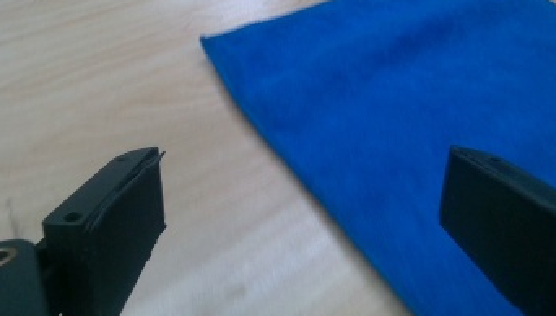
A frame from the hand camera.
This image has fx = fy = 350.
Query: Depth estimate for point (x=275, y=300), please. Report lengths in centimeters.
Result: The camera is 15.7 cm from point (x=275, y=300).
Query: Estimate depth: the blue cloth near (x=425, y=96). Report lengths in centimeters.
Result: The blue cloth near (x=425, y=96) sits about 23.1 cm away.
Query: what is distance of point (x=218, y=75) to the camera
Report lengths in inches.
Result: The depth is 9.0 in.
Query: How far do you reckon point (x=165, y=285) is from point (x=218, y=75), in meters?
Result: Estimated: 0.133 m.
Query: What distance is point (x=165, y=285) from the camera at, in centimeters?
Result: Roughly 15.5 cm from the viewpoint.
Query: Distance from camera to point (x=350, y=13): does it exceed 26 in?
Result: no
